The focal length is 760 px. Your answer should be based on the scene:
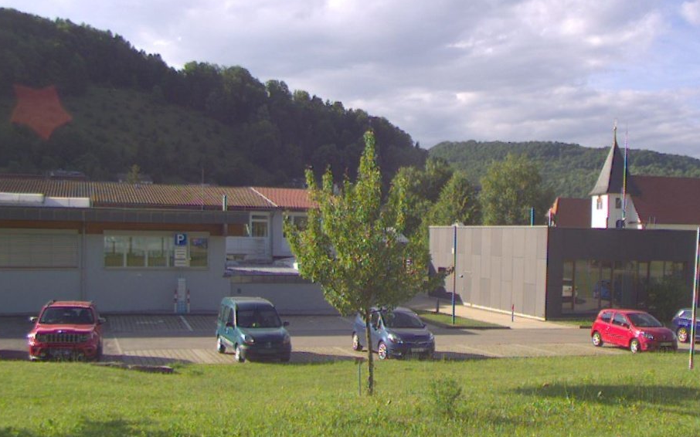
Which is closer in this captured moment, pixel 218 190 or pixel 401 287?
pixel 401 287

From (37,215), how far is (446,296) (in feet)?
88.6

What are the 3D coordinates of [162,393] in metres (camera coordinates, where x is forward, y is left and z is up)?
(12.92, 3.21, -2.89)

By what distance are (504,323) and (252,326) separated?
17008mm

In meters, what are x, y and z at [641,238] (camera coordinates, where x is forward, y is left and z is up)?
(43.48, -16.80, -1.16)

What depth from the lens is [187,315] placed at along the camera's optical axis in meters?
34.5

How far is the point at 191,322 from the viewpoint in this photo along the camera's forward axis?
32.7 meters

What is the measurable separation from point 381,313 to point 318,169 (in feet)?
9.31

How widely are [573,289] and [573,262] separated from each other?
1491 mm

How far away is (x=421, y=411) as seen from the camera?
9.81 meters

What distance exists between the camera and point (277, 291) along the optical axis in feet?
129

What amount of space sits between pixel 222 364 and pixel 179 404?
1001cm

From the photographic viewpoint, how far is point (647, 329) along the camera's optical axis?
2737cm

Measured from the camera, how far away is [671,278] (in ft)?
138

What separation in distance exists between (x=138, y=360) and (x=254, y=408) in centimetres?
1051

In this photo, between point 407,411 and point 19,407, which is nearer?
point 407,411

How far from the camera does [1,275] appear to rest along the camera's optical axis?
113ft

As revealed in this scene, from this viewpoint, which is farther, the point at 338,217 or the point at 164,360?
the point at 164,360

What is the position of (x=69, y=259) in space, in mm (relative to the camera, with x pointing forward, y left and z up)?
(35481, 12980, -1836)

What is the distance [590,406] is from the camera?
9944 mm

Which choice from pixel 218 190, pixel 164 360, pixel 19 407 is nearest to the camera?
pixel 19 407

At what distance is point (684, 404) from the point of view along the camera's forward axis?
10.4 meters

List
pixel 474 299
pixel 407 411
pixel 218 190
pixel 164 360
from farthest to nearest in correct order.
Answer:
pixel 218 190
pixel 474 299
pixel 164 360
pixel 407 411
